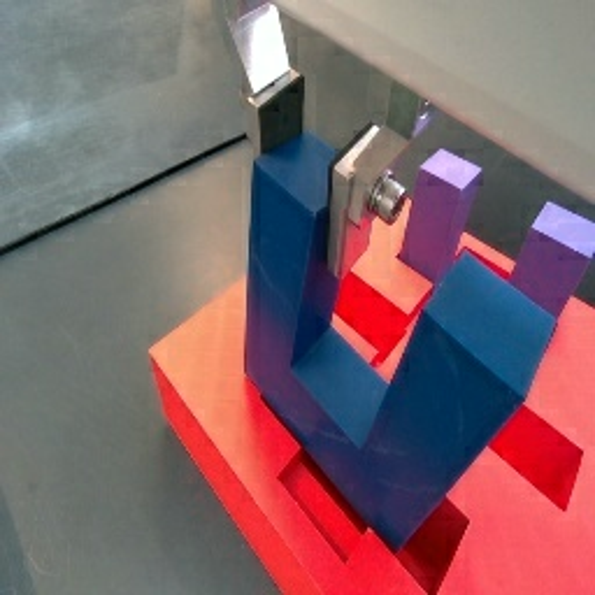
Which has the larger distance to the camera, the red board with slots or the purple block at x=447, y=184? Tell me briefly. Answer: The purple block, I'd say.
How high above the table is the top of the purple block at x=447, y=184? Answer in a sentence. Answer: It reaches 4.3 in.
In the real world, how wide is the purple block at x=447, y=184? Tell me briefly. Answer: Somewhere near 1.4 in.
